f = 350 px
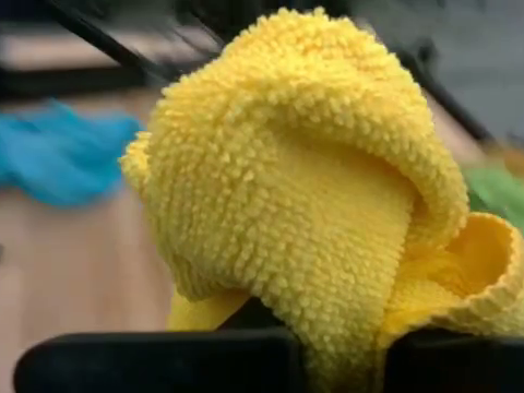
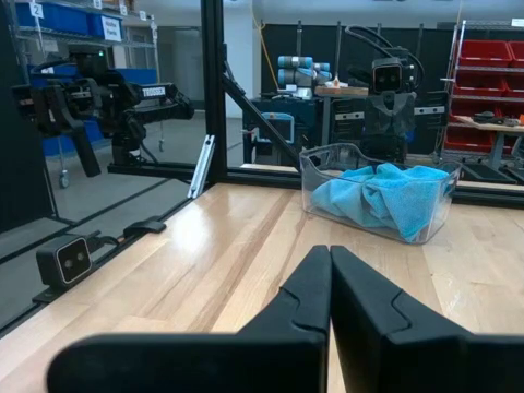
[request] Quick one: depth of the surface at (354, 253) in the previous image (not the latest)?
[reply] 71 millimeters
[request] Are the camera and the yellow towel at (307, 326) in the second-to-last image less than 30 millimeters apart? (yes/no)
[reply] no
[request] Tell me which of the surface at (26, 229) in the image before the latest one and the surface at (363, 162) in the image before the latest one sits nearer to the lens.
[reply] the surface at (363, 162) in the image before the latest one
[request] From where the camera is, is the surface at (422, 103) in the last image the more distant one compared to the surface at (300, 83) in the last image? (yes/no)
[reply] no
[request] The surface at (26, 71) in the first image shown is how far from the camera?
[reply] 602 millimeters
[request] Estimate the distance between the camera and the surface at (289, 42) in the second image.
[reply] 3717 millimeters
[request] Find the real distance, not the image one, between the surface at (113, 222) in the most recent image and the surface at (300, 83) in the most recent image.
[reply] 1709 millimeters
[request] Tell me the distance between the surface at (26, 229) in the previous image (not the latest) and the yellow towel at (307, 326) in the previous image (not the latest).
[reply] 454 millimeters
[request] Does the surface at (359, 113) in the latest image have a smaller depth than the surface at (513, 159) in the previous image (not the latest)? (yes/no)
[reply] no
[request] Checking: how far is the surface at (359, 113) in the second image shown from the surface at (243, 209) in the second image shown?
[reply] 263 millimeters
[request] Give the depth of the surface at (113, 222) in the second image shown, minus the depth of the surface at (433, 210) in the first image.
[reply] 2617 millimeters
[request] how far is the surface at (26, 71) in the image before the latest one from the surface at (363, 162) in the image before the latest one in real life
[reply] 687 millimeters
